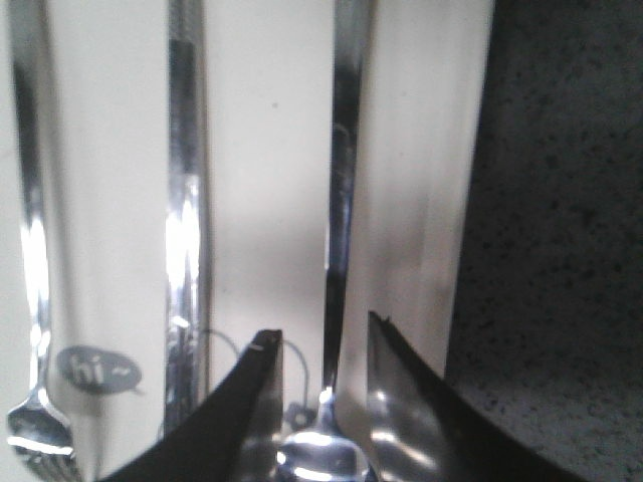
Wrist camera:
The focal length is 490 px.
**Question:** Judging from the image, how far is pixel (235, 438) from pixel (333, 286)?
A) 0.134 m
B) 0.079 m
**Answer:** B

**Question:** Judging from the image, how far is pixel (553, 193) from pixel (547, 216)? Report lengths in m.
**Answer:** 0.006 m.

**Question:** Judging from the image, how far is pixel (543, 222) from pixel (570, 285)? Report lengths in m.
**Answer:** 0.019 m.

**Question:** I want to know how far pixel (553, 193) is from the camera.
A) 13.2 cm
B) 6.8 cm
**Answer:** A

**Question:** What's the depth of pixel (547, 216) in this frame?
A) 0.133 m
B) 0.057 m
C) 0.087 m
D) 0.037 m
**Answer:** A

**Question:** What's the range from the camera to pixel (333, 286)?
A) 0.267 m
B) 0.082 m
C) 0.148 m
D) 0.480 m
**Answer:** C

